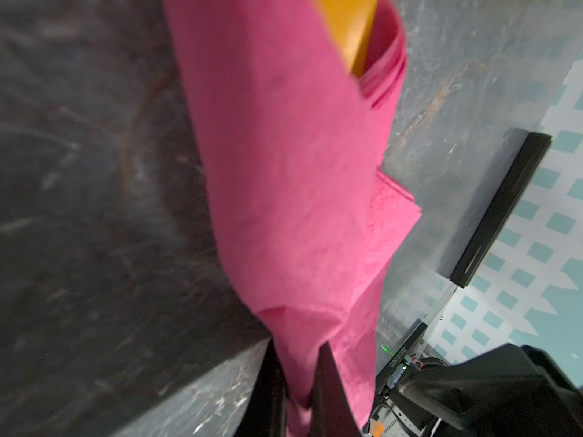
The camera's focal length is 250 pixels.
How far does the spot at pixel [143, 394] lie from the point of view of this shot? -> roughly 7.2 centimeters
Ranking the spot at pixel [120, 297] and the spot at pixel [578, 155] by distance from the camera, which comes out farther? -> the spot at pixel [578, 155]
Checking: how far is the spot at pixel [500, 68] from my camera right now? -> roughly 14.6 centimeters
The spot at pixel [144, 415] — depth? -> roughly 7.6 centimeters
I want to know how far the spot at pixel [177, 309] is from the camera. -> roughly 6.6 centimeters
Determine the distance from the spot at pixel [144, 415] to the spot at pixel [20, 397]. -> roughly 3.5 centimeters
The spot at pixel [20, 397] — depth? -> roughly 5.1 centimeters
